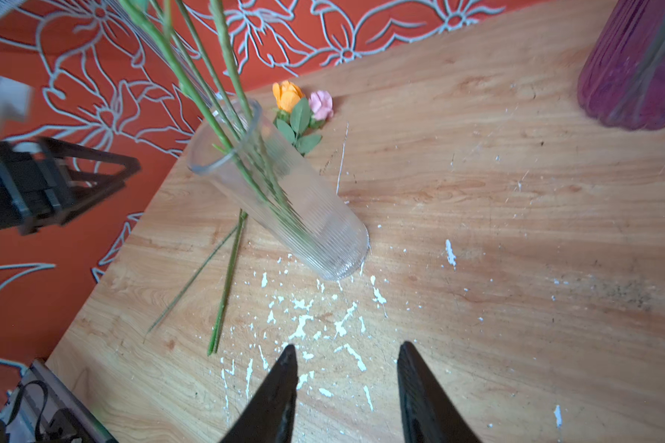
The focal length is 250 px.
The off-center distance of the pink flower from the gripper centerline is 4.5 cm to the left.
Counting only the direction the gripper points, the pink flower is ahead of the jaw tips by 43.3 cm.
